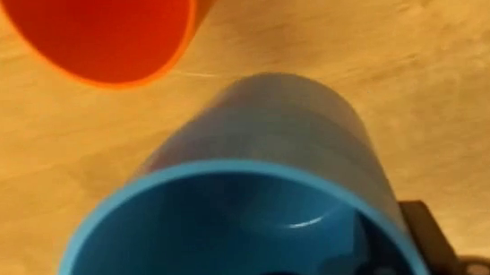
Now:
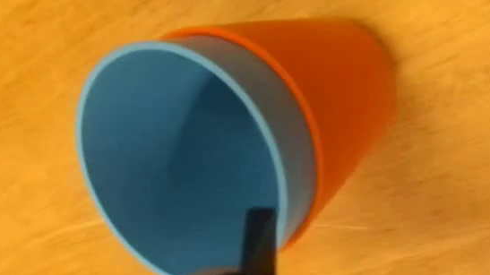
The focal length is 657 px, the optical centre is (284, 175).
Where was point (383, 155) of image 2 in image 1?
[226, 4]
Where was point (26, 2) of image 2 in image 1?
out of view
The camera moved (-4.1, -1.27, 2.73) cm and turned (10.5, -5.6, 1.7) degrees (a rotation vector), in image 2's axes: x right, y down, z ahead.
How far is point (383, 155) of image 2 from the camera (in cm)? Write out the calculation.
Match in image 1: (226, 4)
Lens distortion: small
Corrected for the turn = (226, 4) rotated by (-10.5, 5.6, -1.7) degrees = (288, 129)
Disparity in x = 288 - 383 = -95 px
Pixels from centre = 288 - 284 = 4 px
Depth = (focal length × move right - pixels from centre × move ahead) / disparity = (657 × (-4.1) - 4 × 2.73) / (-95) = (-2693.7 - 10.92) / (-95) = -2704.62 / (-95) = 28.5 cm
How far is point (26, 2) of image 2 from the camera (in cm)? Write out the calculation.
Match in image 1: out of view, so can't triangulate
Depth by eye ≈ 31.4 cm
